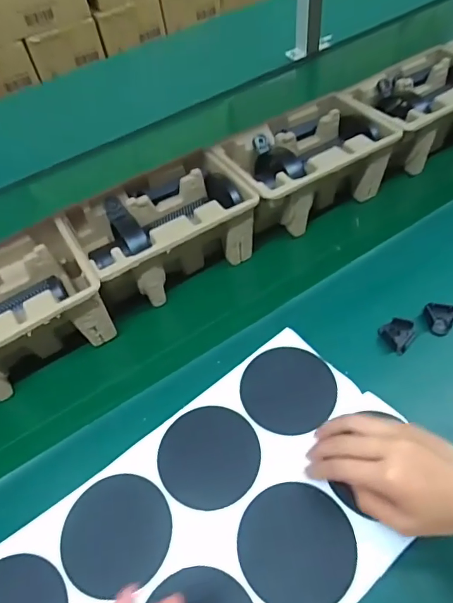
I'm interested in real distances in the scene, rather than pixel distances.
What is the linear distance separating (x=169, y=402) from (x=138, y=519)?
138 millimetres

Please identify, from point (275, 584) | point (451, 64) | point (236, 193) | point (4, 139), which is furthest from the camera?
point (4, 139)

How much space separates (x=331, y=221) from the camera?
68.0cm

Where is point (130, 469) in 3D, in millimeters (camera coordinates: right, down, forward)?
(-88, 155, 404)

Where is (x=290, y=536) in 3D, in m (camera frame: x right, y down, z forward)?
(0.053, 0.195, 0.363)

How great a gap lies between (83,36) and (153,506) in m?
1.78

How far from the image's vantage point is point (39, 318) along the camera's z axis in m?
0.46

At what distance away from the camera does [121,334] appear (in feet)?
1.88

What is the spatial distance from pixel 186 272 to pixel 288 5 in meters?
0.69

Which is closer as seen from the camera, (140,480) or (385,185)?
(140,480)

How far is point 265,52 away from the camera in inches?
38.59

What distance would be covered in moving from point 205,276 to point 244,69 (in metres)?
0.63

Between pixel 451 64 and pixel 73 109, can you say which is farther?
pixel 73 109

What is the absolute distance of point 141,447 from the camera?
417 mm

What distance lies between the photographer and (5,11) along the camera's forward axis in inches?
57.29

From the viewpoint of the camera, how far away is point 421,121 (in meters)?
0.61

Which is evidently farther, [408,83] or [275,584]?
[408,83]

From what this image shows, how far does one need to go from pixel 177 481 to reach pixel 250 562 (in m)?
0.09

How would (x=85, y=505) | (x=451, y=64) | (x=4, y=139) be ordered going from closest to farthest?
(x=85, y=505), (x=451, y=64), (x=4, y=139)

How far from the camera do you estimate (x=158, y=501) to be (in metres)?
0.39

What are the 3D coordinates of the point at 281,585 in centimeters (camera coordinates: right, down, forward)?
(4.3, 22.1, 34.1)

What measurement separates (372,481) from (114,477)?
8.89 inches

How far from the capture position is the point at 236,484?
1.289ft
